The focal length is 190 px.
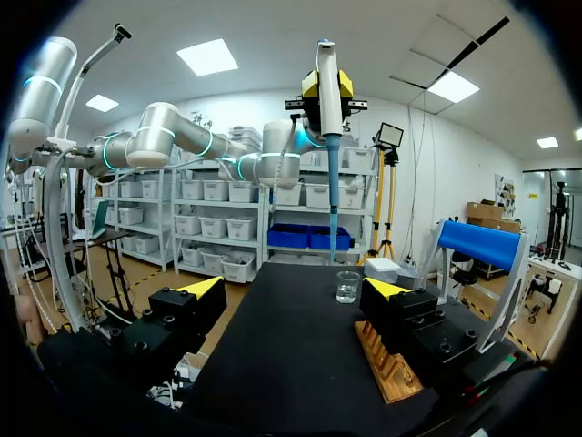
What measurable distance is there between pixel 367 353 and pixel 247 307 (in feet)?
1.078

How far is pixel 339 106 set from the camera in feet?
0.620

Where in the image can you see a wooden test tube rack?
[386,367]

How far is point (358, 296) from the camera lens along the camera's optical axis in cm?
54.8

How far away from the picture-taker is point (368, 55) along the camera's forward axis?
1437 mm

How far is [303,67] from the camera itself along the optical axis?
6.066ft

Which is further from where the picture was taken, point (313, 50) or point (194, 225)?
point (194, 225)

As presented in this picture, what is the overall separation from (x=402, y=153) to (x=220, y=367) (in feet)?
9.617

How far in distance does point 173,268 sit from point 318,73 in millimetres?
2793

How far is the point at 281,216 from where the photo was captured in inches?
98.46

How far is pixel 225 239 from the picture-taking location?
79.45 inches

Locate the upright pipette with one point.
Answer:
[327,86]

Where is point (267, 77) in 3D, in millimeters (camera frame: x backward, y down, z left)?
(-2101, -1805, 364)

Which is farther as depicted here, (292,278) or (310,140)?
(292,278)

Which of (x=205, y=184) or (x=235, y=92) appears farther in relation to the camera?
(x=235, y=92)

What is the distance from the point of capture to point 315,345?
0.330 m

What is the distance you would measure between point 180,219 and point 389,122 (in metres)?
3.103

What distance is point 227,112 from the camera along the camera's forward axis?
7.973 ft

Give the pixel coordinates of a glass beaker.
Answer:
(347,287)

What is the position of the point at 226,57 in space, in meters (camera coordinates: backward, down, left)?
(-1.539, -1.744, 0.768)
